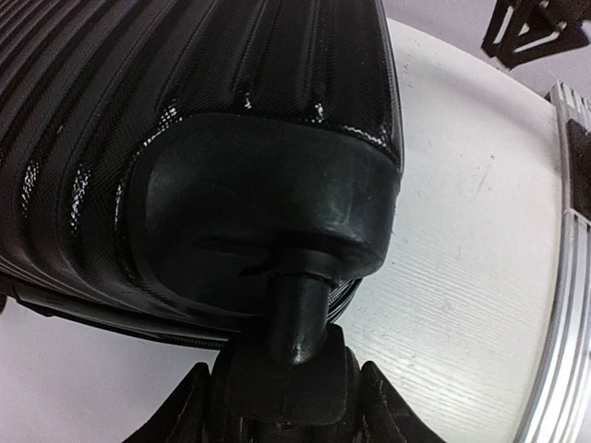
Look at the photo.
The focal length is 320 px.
Relative to the camera, is the spot at column 341, row 181 nearer than the spot at column 499, row 355? Return a boolean.
true
If I'm looking through this camera, how far away is the caster wheel at column 299, row 317?
0.071 m
From the camera's point of view, is the spot at column 420, row 77 more than 0.7 m away? Return a boolean.
false
